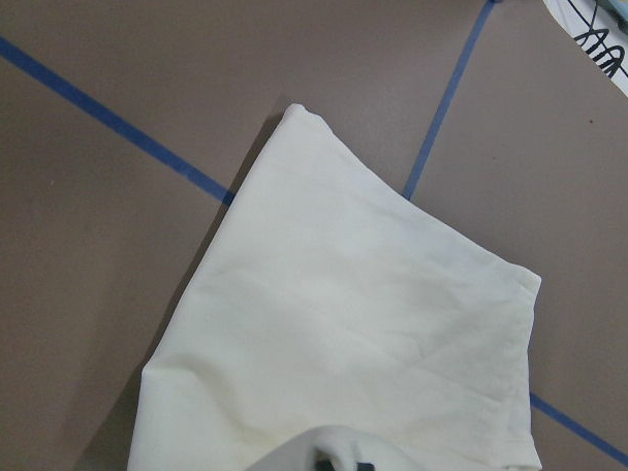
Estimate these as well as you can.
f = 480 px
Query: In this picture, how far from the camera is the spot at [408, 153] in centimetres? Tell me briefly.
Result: About 42.5 cm.
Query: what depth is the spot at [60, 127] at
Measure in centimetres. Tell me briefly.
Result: Roughly 29.7 cm.
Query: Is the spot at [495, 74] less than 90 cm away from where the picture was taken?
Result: yes
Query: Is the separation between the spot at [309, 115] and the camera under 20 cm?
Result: no
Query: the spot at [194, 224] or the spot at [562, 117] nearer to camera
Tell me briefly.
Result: the spot at [194, 224]
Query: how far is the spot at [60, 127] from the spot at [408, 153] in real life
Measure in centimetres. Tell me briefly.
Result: Straight line: 27.3 cm.
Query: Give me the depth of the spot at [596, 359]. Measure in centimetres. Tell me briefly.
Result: 50.4 cm from the camera.
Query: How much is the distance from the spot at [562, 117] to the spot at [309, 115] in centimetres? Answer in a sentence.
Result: My estimate is 32.4 cm.
